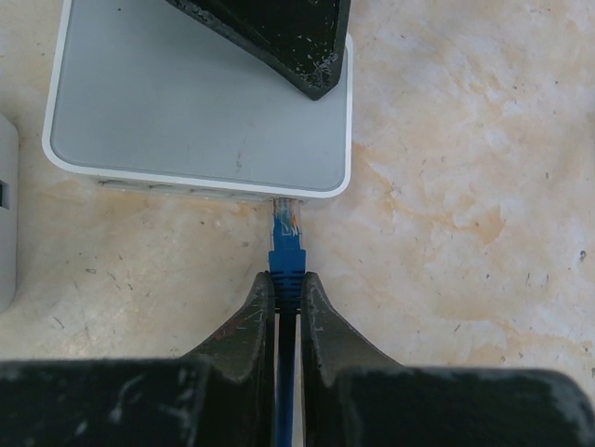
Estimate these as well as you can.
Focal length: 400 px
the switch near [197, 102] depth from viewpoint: 140 mm
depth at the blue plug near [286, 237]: 143 mm
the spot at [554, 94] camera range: 212 mm
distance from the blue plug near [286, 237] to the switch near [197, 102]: 56 mm
